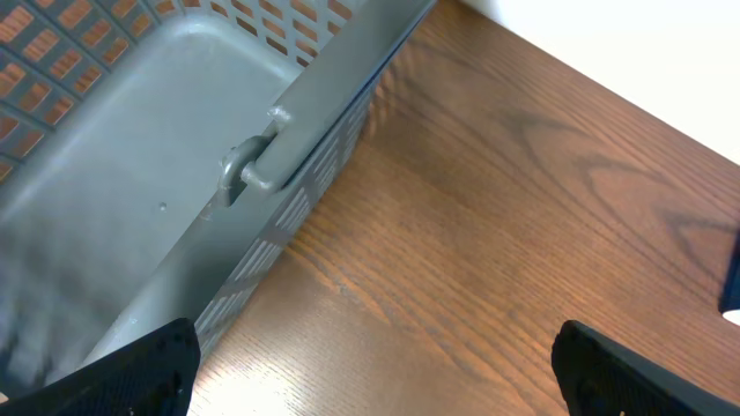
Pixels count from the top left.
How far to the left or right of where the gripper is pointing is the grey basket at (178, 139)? Approximately 197mm to the left.
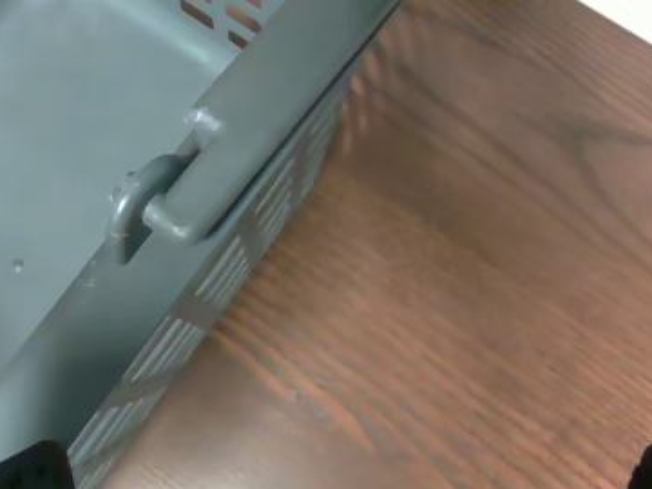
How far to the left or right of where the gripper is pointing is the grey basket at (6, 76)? Approximately 227mm to the left.
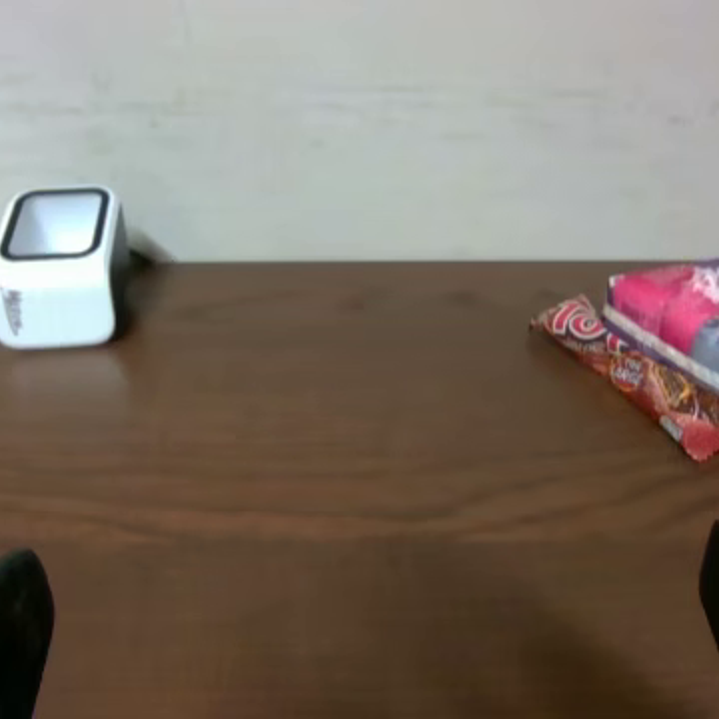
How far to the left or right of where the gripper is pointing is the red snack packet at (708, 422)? Approximately 201mm to the right.
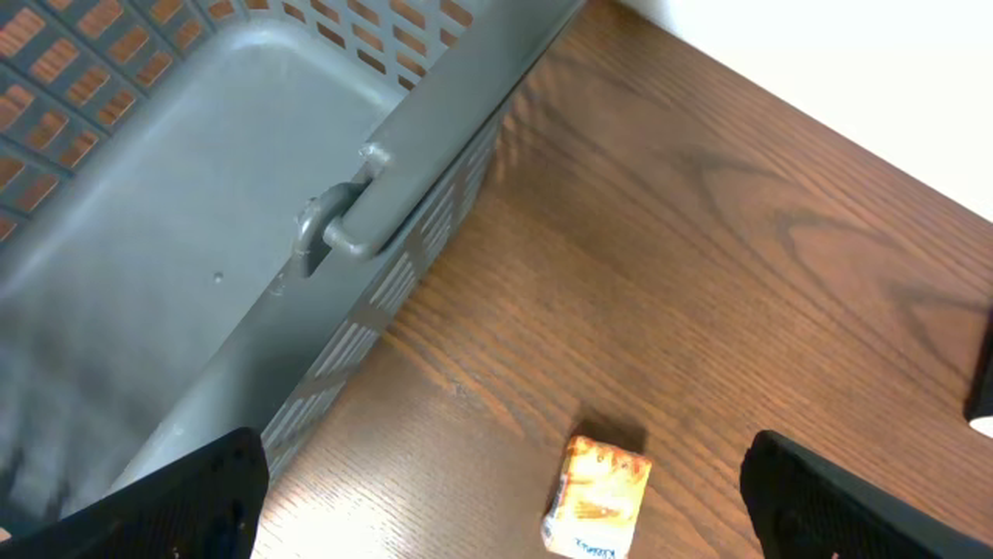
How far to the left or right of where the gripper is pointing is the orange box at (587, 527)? Approximately 55mm to the right.
